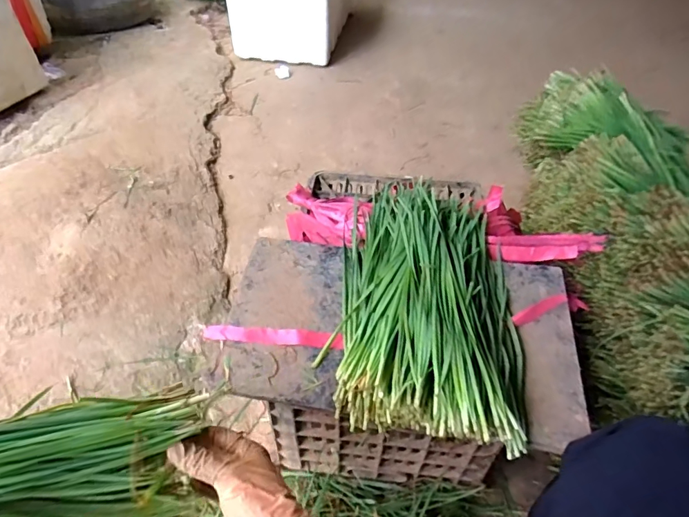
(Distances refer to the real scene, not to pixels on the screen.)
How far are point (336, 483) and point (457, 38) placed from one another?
5.865 feet

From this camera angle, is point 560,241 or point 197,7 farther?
point 197,7

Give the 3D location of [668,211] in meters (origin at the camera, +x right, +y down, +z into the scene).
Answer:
(0.460, -0.066, 0.648)

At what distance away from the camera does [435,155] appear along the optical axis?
1371 mm

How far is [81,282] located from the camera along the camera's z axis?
3.015 ft

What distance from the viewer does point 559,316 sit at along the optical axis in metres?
0.609

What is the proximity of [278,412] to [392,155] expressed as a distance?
94.3 centimetres

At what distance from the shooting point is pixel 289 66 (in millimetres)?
1696

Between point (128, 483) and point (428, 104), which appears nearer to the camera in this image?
point (128, 483)

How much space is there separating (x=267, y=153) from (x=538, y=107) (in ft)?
2.439

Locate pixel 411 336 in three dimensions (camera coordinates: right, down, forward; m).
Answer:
(0.074, 0.087, 0.501)

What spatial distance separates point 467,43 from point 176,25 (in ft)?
4.023

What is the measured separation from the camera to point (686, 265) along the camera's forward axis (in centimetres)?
59.5

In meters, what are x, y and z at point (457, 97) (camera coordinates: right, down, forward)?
(0.394, -0.566, 1.586)

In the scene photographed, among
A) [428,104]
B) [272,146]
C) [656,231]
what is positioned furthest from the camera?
[428,104]

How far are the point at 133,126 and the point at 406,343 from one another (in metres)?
1.170

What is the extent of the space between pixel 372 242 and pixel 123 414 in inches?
16.71

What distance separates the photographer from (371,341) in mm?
521

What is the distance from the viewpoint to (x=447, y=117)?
4.922ft

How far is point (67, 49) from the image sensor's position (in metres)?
1.600

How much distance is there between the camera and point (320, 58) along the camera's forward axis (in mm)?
1683

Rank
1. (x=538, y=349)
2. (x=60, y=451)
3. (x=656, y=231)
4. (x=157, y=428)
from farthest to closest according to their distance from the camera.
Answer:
1. (x=656, y=231)
2. (x=538, y=349)
3. (x=157, y=428)
4. (x=60, y=451)
